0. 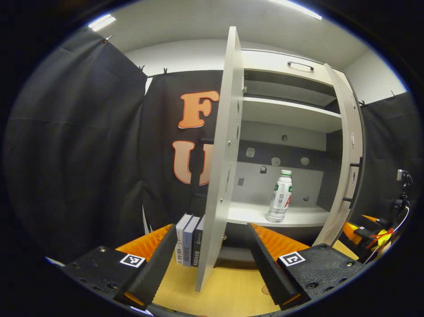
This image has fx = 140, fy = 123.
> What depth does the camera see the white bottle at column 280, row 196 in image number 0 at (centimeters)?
It's about 39.3 centimetres away.
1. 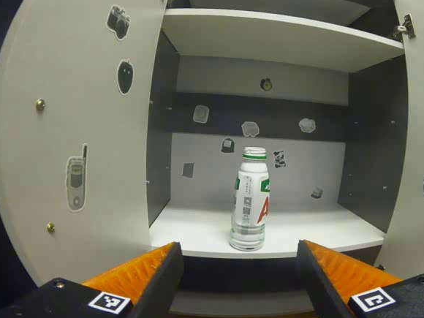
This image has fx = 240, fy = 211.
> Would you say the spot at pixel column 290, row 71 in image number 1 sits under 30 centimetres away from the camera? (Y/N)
N
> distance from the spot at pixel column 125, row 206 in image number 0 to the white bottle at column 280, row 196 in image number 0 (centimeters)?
It's about 89.0 centimetres.
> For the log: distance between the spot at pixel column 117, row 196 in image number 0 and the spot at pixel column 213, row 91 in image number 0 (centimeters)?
Approximately 102.1 centimetres.
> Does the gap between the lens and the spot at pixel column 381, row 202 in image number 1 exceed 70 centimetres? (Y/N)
N
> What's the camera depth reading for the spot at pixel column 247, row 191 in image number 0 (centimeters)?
That's 67.2 centimetres.
